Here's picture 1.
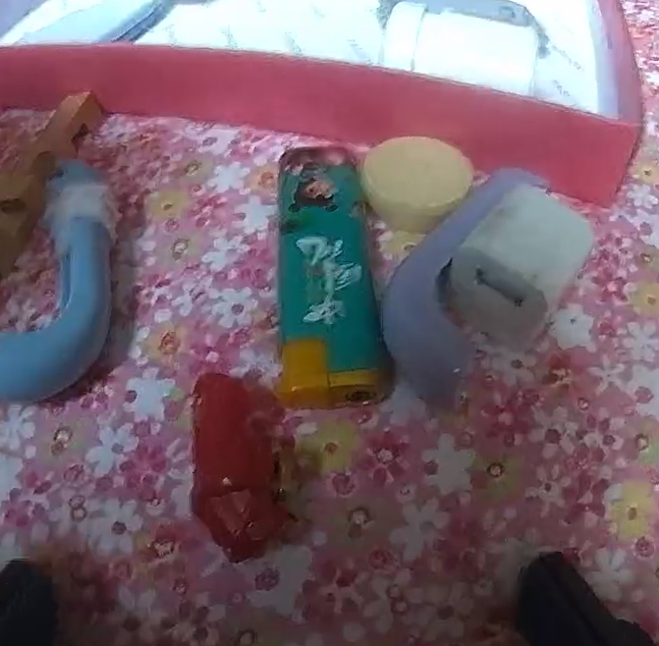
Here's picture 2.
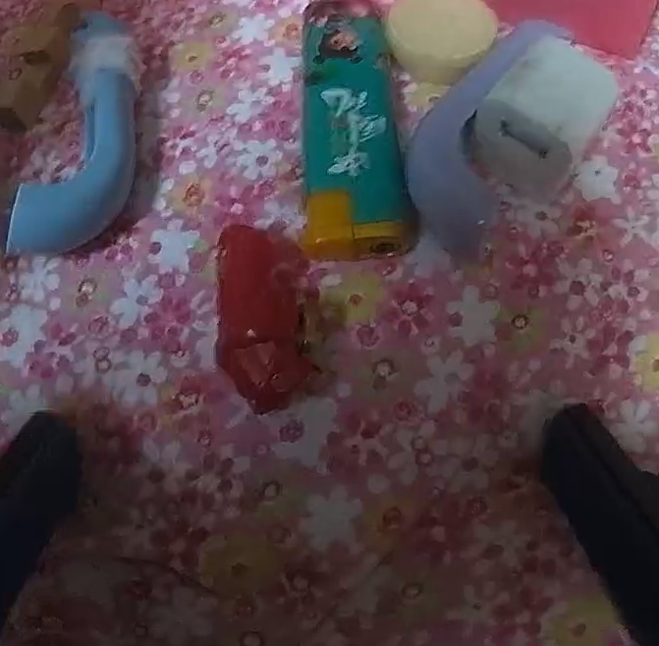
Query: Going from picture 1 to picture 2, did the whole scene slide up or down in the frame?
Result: up
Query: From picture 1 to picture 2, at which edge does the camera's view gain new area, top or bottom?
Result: bottom
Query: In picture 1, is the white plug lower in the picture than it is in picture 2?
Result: yes
